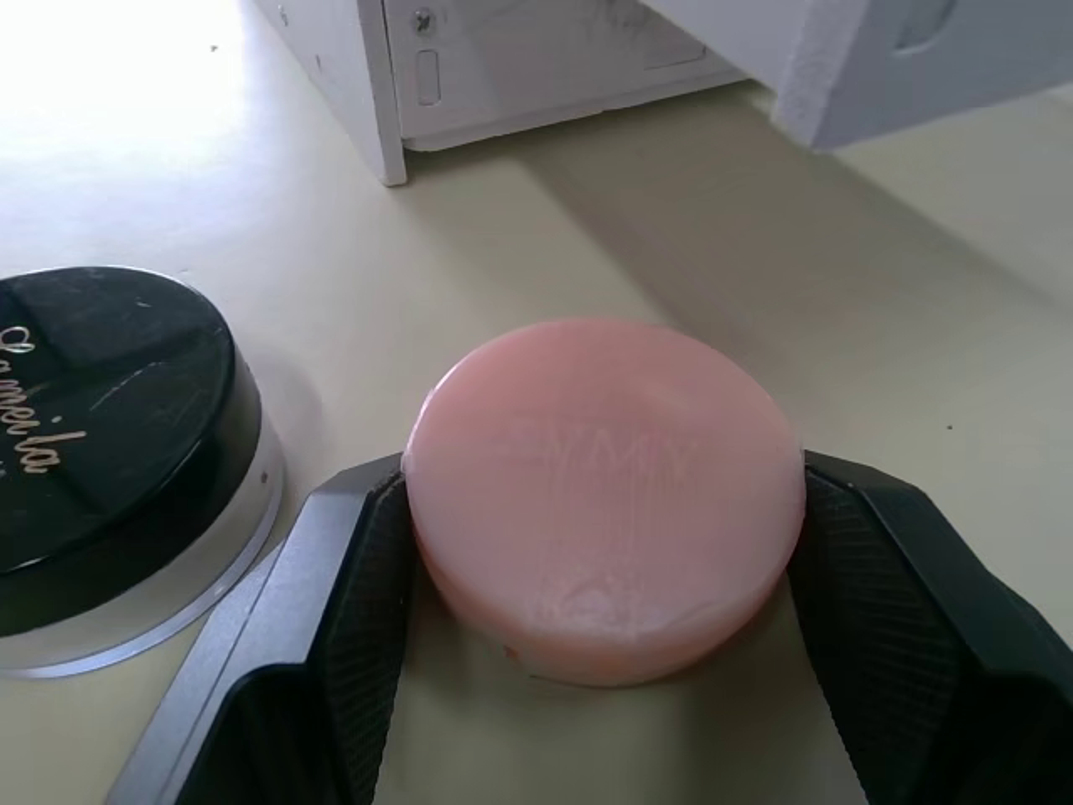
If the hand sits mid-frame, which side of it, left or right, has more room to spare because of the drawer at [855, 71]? left
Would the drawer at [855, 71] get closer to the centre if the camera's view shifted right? yes
